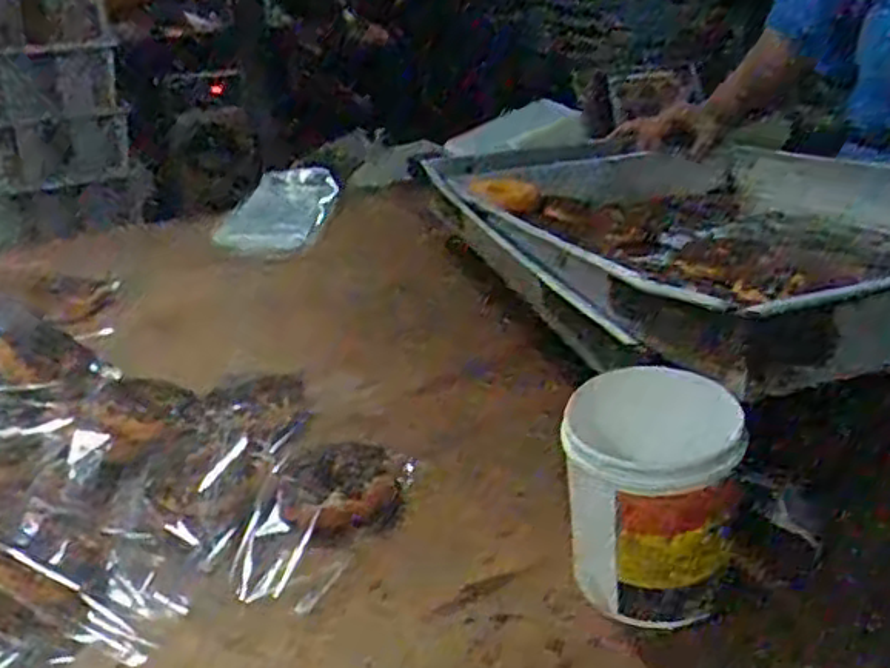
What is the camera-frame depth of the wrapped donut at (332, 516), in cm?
67.4
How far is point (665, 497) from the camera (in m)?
0.54
